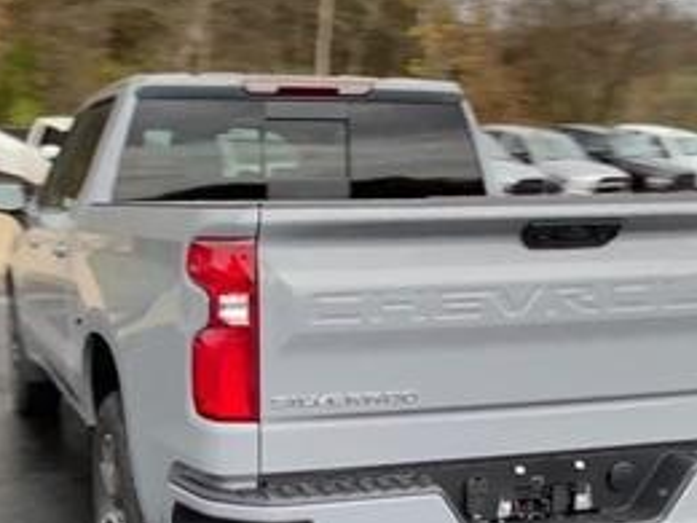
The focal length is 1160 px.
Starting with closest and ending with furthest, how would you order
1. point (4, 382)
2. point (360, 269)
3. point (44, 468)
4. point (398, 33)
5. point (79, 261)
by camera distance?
point (360, 269) → point (79, 261) → point (44, 468) → point (4, 382) → point (398, 33)

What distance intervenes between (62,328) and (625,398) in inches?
106

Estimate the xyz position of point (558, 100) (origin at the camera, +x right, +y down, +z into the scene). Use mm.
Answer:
(6101, -4620, 33909)

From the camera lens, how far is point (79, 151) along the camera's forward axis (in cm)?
557

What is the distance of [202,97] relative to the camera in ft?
15.9

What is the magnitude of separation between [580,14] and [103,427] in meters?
30.6

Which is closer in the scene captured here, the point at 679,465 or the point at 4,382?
the point at 679,465

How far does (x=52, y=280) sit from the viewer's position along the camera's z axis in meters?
5.38

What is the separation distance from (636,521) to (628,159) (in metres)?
21.9

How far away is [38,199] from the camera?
624 centimetres

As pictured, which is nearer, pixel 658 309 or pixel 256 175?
pixel 658 309

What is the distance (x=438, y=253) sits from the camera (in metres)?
3.12

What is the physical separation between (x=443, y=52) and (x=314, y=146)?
24.8m

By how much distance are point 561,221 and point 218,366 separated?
1.02 m

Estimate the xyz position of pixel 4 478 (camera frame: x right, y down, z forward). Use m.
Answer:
(-1.78, 1.13, 6.02)

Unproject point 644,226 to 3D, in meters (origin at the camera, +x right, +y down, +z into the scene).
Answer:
(0.86, -0.10, 3.34)

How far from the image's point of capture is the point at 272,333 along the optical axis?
2.99 metres

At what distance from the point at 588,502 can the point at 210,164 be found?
233 cm

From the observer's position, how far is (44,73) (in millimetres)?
24946

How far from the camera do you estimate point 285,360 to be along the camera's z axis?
3.01 metres

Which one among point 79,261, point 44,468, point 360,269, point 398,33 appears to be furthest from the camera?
point 398,33

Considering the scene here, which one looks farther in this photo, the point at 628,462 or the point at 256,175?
the point at 256,175

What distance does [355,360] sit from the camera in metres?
3.06
